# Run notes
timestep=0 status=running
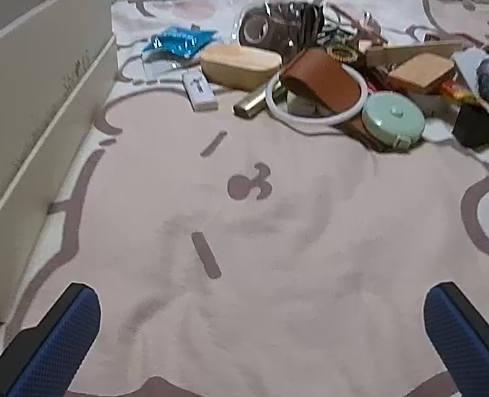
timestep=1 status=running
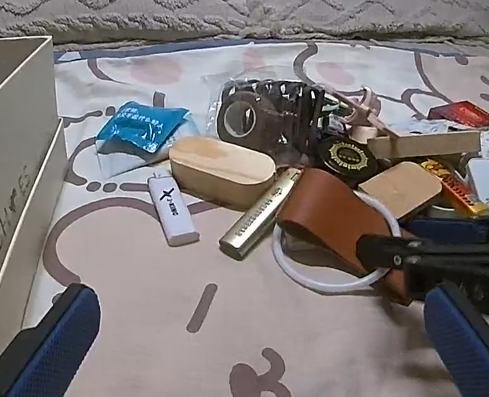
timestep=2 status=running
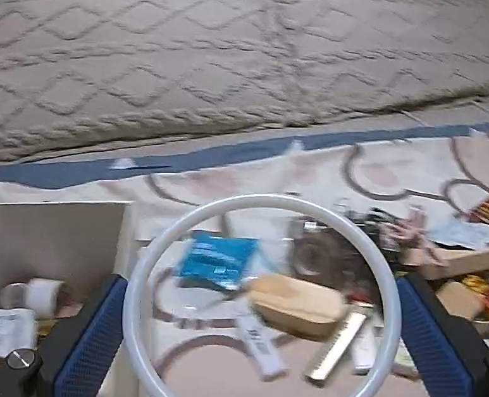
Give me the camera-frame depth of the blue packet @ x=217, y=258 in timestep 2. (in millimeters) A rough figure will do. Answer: 373
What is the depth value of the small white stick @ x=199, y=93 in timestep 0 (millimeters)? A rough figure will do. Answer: 327
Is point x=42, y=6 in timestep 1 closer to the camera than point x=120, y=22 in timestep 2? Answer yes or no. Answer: Yes
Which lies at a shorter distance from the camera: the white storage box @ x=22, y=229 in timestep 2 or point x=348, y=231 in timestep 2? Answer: point x=348, y=231 in timestep 2
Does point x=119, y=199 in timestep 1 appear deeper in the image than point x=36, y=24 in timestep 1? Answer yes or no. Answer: No
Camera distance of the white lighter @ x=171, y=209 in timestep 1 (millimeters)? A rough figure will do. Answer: 264
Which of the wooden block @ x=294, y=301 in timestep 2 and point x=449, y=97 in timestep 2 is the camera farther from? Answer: point x=449, y=97 in timestep 2
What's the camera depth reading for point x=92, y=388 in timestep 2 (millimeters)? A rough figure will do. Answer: 84
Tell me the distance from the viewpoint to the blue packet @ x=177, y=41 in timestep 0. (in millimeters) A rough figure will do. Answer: 393
